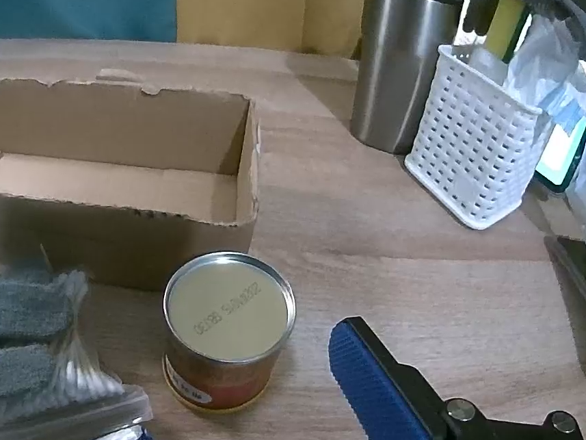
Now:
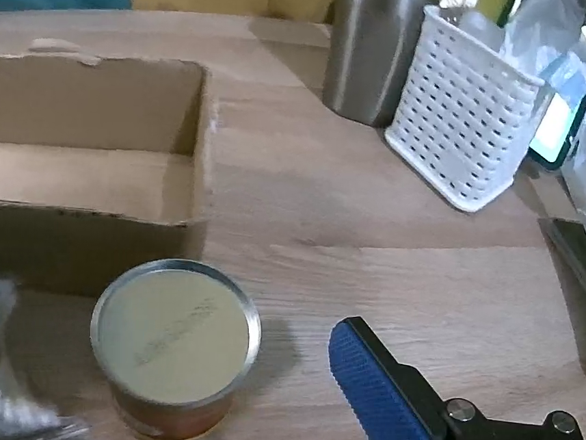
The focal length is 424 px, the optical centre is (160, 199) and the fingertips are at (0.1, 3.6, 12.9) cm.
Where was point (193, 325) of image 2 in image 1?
[242, 303]
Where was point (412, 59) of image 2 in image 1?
[428, 94]
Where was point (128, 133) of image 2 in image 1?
[180, 155]
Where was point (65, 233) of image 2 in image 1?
[133, 232]
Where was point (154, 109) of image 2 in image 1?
[204, 134]
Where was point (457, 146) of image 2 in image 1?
[466, 170]
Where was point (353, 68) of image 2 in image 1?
[377, 102]
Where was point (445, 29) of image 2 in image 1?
[456, 66]
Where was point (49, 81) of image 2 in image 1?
[112, 106]
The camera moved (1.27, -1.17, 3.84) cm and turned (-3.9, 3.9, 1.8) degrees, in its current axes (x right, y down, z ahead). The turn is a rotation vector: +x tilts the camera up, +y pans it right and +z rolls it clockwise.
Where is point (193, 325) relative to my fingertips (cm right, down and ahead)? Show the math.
In image 1: (242, 303)
Lens distortion: small
With the camera's turn undone = (242, 303) rotated by (3.9, -3.9, -1.8) degrees = (214, 270)
Disparity in y = 270 - 325 = -55 px
Pixels from centre = 270 - 199 = 71 px
Depth = (focal length * move down - pixels from centre * move ahead) / disparity = (424 * (-1.17) - 71 * 3.84) / (-55) = (-496.08 - 272.64) / (-55) = -768.72 / (-55) = 14.0 cm
Right of the camera: about 1.2 cm
Down from the camera: about 4.3 cm
Offset = (right, down, depth) - fingertips = (1.2, 4.3, 14.0) - (0.1, 3.6, 12.9) = (1.1, 0.7, 1.1) cm
Is that point where the fingertips would close? maybe
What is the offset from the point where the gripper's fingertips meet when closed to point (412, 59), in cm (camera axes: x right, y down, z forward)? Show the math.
In image 1: (428, 94)
Lens distortion: too large to triangulate
Depth by eye: about 26.2 cm
Right of the camera: about 18.8 cm
Down from the camera: about -10.4 cm
Offset = (right, down, depth) - fingertips = (18.8, -10.4, 26.2) - (0.1, 3.6, 12.9) = (18.7, -14.0, 13.3) cm
Is that point where the fingertips would close? no
